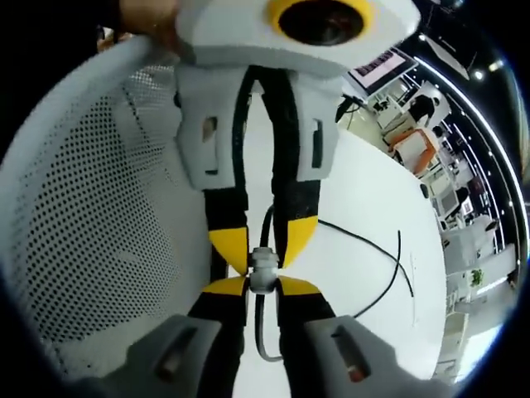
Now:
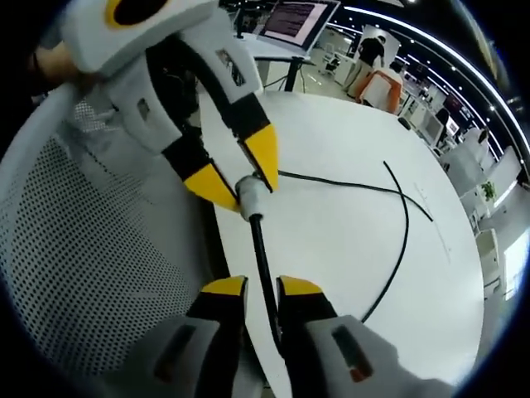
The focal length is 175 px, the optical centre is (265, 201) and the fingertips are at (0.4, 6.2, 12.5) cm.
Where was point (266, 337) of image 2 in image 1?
[251, 345]
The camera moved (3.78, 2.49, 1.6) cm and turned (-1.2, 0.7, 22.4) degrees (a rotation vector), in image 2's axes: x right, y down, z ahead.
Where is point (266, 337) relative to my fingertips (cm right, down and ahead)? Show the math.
Same point in image 1: (251, 345)
Lens distortion: too large to triangulate
Depth by eye ≈ 16.5 cm
Right of the camera ≈ 0.1 cm
Down from the camera ≈ 16.6 cm
Offset = (right, down, depth) − fingertips = (0.1, 16.6, 16.5) − (0.4, 6.2, 12.5) = (-0.3, 10.4, 4.0) cm
Between the fingers? no
